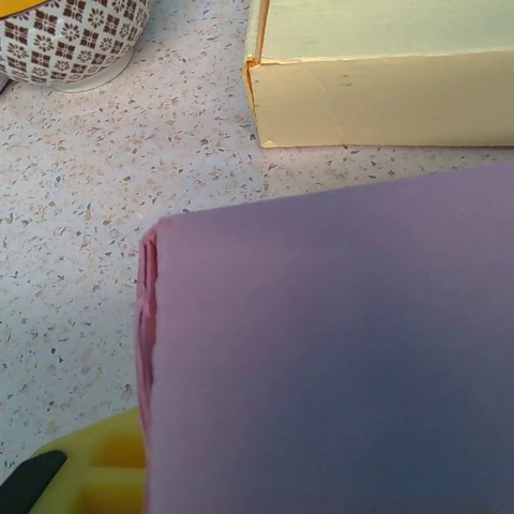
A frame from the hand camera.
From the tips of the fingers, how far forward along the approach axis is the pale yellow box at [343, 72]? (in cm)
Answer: The pale yellow box at [343, 72]: 9.1 centimeters.
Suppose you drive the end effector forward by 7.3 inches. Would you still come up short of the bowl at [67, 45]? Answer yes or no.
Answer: No
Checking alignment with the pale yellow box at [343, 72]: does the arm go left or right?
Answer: The pale yellow box at [343, 72]? right.
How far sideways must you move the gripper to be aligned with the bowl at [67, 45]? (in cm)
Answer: Looks like 6.7 centimeters to the left.
